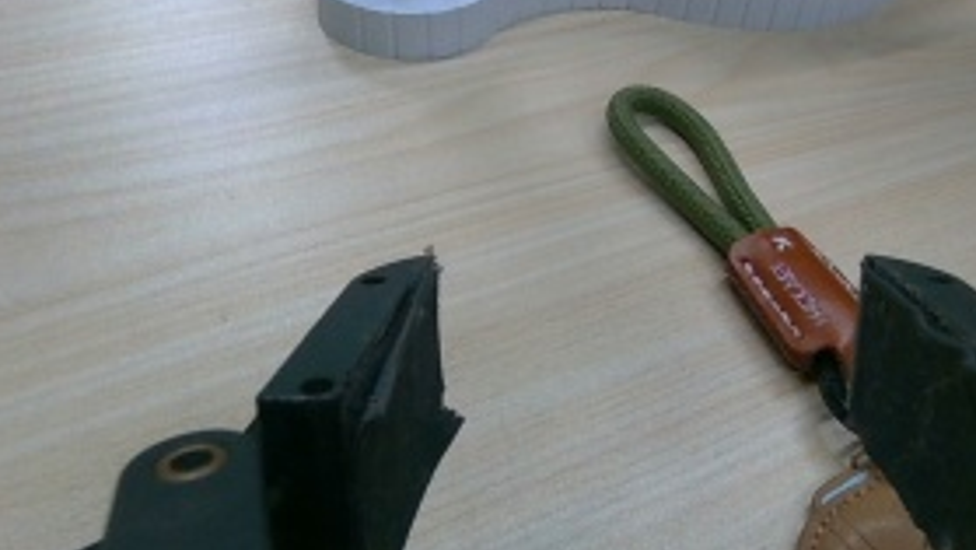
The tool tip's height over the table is 4.3 cm.
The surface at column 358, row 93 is 0.0 cm above the table.
